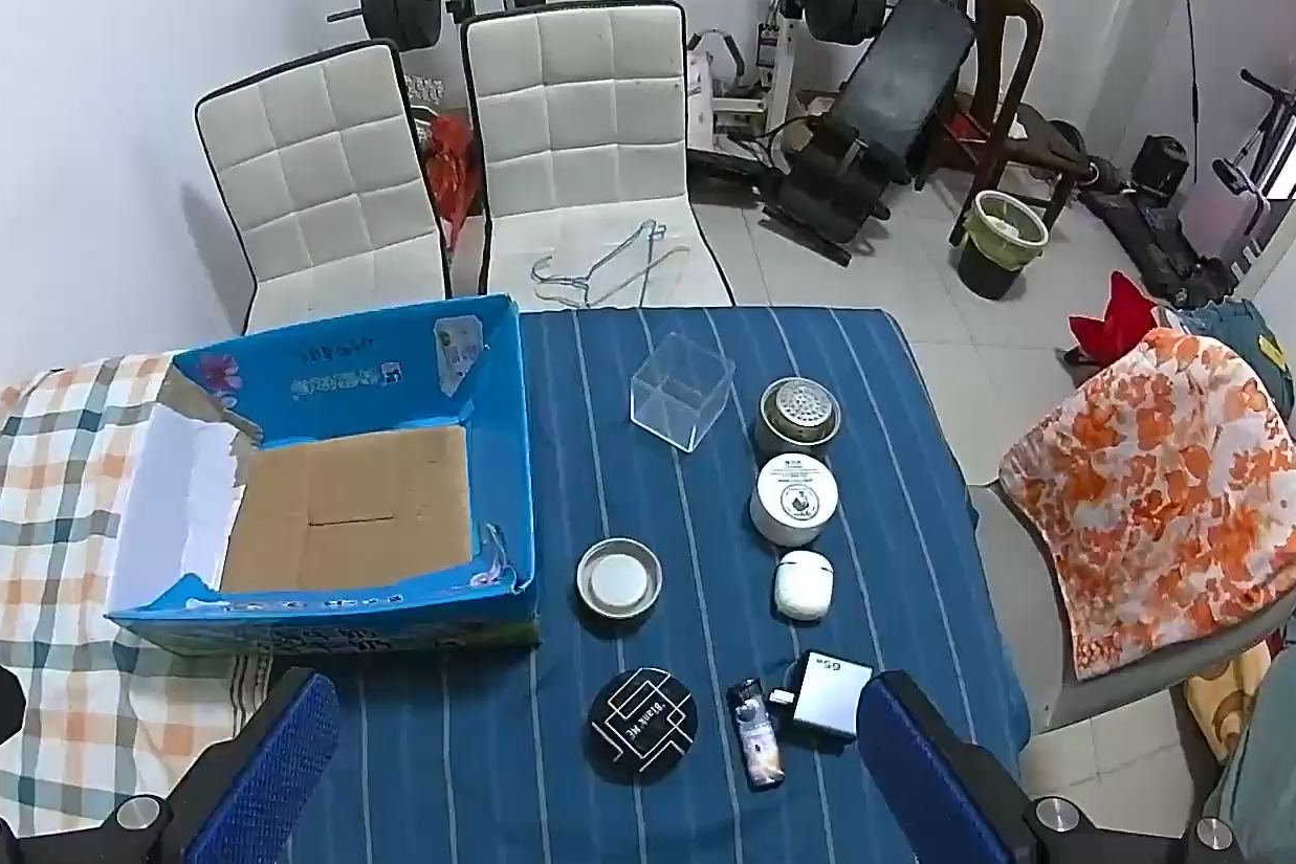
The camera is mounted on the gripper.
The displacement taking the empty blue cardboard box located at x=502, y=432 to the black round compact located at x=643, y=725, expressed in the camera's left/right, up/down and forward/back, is 111 mm right, 222 mm down and 59 mm back.
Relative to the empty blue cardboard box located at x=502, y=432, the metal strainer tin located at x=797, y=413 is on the right in the image.
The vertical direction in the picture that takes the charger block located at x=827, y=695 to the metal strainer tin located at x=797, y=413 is up.
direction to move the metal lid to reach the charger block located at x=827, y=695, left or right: right
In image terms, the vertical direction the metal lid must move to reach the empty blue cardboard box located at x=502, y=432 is up.
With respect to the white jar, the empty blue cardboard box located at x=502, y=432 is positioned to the left in the frame.
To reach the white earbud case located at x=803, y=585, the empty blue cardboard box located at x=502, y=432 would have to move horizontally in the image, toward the right.
